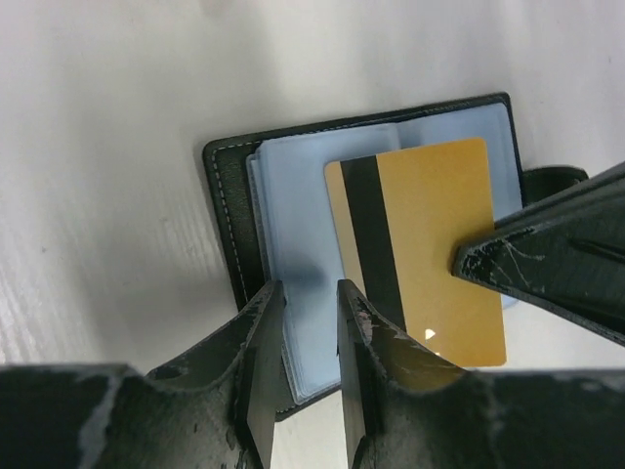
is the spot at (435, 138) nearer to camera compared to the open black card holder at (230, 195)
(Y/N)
N

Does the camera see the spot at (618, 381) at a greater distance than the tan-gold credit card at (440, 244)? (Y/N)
N

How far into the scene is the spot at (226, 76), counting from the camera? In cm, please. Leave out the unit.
14.5

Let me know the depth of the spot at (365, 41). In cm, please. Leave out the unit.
17.2

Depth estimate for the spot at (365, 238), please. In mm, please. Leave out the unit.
154

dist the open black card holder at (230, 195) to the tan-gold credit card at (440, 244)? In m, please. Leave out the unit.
0.076

